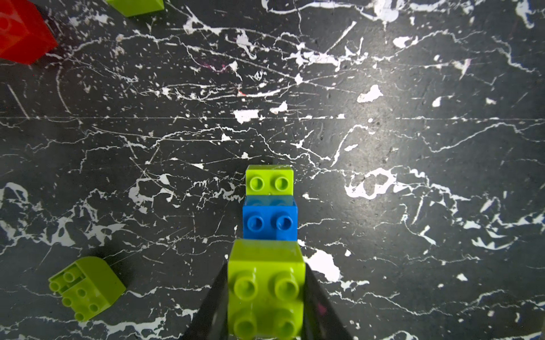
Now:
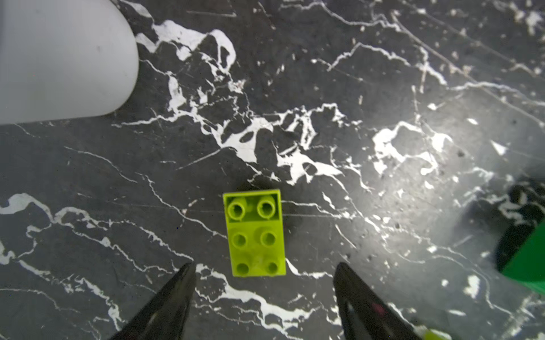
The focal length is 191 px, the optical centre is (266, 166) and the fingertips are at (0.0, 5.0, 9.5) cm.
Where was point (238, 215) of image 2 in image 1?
[57, 288]
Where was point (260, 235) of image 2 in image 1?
[76, 293]
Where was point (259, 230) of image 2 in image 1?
[74, 290]
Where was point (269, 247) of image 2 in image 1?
[84, 297]
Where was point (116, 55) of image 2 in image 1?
out of view
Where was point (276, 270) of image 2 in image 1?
[97, 308]
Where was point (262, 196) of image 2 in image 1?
[64, 271]
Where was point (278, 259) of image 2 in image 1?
[94, 300]
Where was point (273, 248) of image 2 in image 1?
[86, 296]
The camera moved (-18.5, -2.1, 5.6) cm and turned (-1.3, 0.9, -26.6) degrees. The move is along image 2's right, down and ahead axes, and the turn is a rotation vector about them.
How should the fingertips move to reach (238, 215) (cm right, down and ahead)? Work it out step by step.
Match in image 1: (57, 288)
Lens distortion: small
Corrected for the turn = (57, 288) rotated by (1.3, -0.9, 26.6) degrees = (20, 177)
Parallax in x = 20 - 238 = -218 px
Pixels from centre = 20 - 266 = -246 px
Depth = (focal length * move right - pixels from centre * move ahead) / parallax = (191 * (-18.5) - (-246) * 5.6) / (-218) = (-3533.5 - (-1377.6)) / (-218) = -2155.9 / (-218) = 9.9 cm
Right of the camera = (x - centre x) * depth / focal length = (238 - 266) * 9.9 / 191 = -1.5 cm
Down from the camera = (y - centre y) * depth / focal length = (215 - 166) * 9.9 / 191 = 2.5 cm
Offset = (right, down, depth) - fingertips = (-1.5, 2.5, 9.9) - (0.0, 5.0, 9.5) = (-1.5, -2.5, 0.4) cm
Would the fingertips close on that exact spot? no
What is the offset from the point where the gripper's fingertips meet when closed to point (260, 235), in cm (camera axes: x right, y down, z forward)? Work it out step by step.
Match in image 1: (76, 293)
Lens distortion: small
Corrected for the turn = (76, 293) rotated by (1.3, -0.9, 26.6) degrees = (35, 190)
Parallax in x = 35 - 260 = -225 px
Pixels from centre = 35 - 266 = -231 px
Depth = (focal length * move right - pixels from centre * move ahead) / parallax = (191 * (-18.5) - (-231) * 5.6) / (-225) = (-3533.5 - (-1293.6)) / (-225) = -2239.9 / (-225) = 10.0 cm
Right of the camera ≈ -0.3 cm
Down from the camera ≈ 3.4 cm
Offset = (right, down, depth) - fingertips = (-0.3, 3.4, 10.0) - (0.0, 5.0, 9.5) = (-0.3, -1.6, 0.5) cm
Would the fingertips close on that exact spot? maybe
